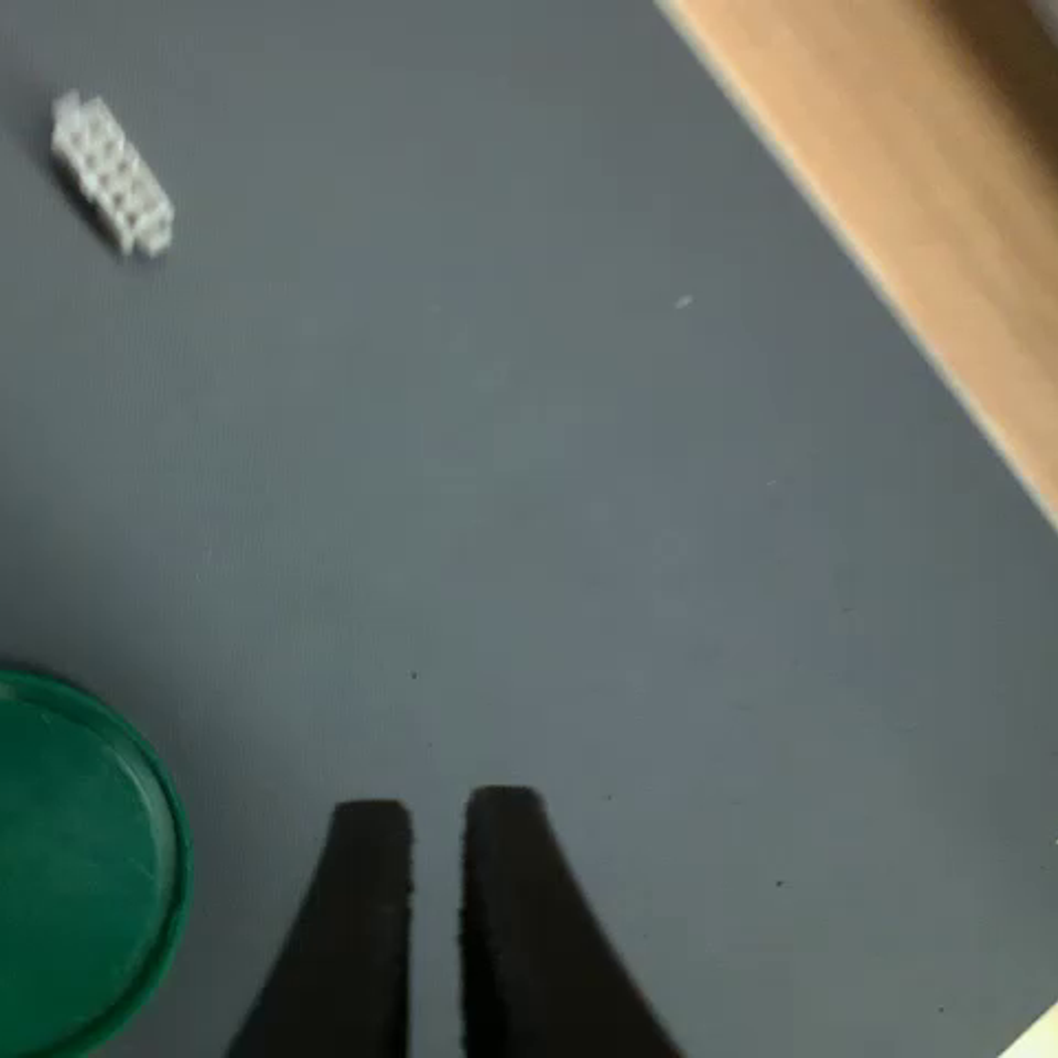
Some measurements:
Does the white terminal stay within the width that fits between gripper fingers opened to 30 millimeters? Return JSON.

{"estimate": true}

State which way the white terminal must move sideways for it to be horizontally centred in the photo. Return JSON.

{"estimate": "right"}

